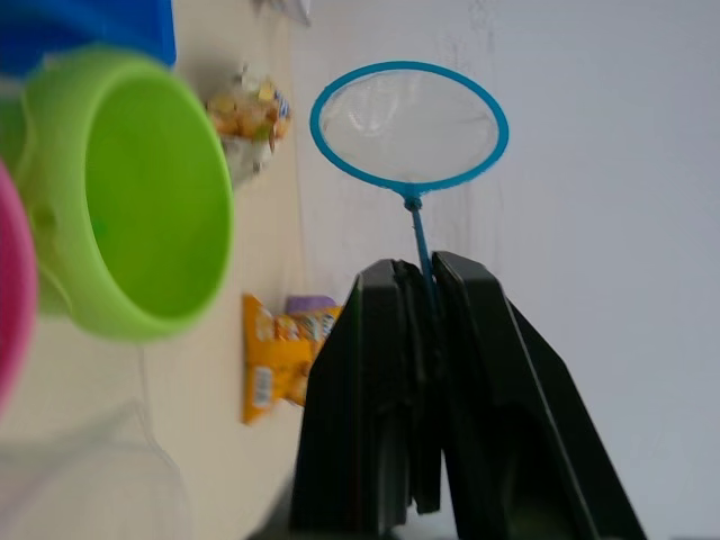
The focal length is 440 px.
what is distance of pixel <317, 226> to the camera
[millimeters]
732
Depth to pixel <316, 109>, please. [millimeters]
172
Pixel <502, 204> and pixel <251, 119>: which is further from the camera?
pixel <502, 204>
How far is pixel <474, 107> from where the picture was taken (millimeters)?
175
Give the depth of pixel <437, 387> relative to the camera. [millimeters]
65
